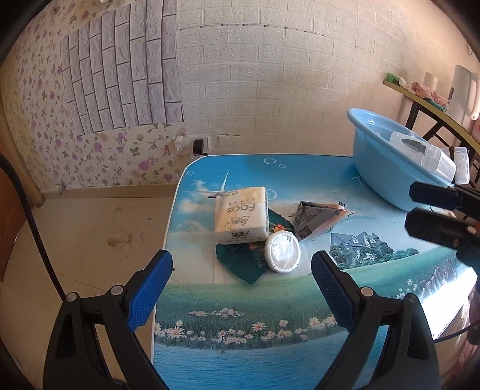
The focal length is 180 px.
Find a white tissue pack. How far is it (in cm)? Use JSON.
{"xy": [242, 215], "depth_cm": 16.6}
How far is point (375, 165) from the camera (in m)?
0.209
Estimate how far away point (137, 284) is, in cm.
7.1
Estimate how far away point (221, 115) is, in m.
0.682
